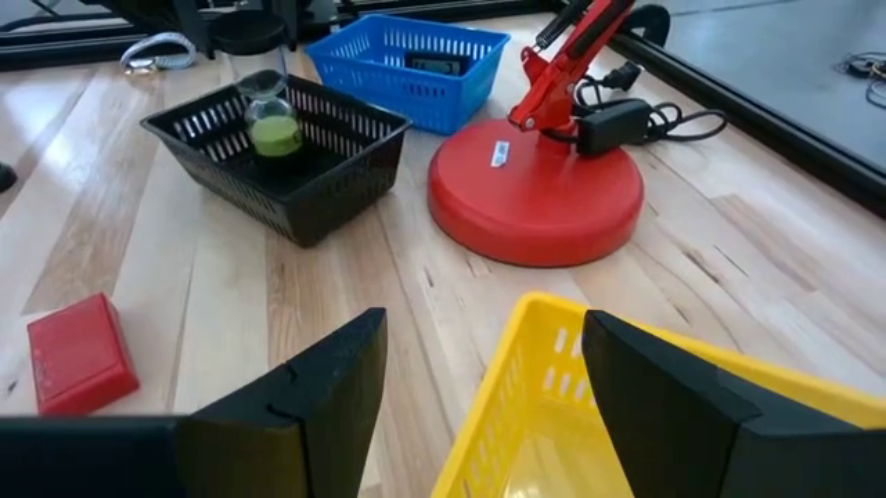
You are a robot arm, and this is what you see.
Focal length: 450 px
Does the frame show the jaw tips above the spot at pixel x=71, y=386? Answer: yes
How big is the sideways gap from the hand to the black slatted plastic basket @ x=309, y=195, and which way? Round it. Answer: 9 cm to the left
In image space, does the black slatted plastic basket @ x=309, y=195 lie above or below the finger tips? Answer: above
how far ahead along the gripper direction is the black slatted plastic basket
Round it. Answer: 15 cm
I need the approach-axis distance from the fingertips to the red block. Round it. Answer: 8 cm
